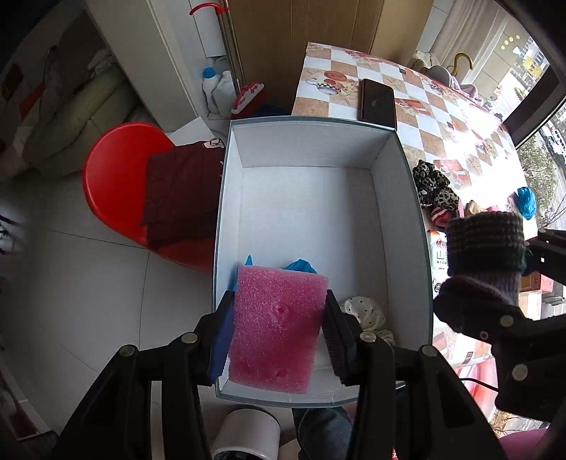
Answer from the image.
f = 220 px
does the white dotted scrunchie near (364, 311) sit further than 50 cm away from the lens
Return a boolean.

false

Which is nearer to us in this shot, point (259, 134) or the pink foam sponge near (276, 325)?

The pink foam sponge near (276, 325), it seems.

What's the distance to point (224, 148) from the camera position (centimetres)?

It's roughly 60.2 cm from the lens.

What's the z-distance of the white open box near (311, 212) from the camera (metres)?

Maybe 0.292 m.

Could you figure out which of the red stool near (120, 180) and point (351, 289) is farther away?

It's the red stool near (120, 180).

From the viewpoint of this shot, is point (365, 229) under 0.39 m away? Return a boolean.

true

